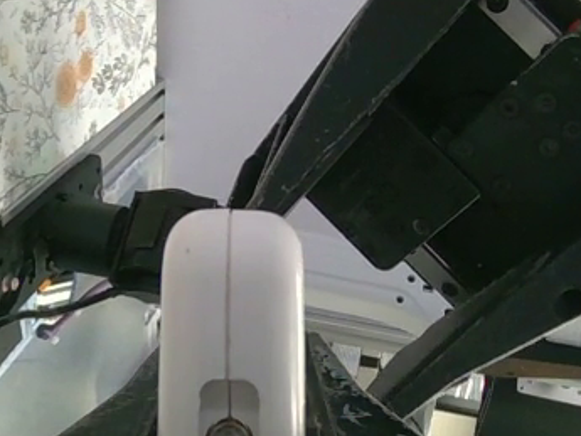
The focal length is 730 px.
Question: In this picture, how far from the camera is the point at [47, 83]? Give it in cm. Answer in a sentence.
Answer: In this image, the depth of the point at [47, 83] is roughly 58.0 centimetres.

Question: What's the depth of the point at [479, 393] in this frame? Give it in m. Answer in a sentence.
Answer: The z-distance from the camera to the point at [479, 393] is 1.086 metres.

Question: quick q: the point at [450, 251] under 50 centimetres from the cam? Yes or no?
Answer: yes

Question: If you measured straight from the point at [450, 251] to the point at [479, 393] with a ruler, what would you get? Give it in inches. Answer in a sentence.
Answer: The real-world distance between the point at [450, 251] and the point at [479, 393] is approximately 36.4 inches.

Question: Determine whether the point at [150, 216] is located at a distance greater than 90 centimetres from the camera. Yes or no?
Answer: no

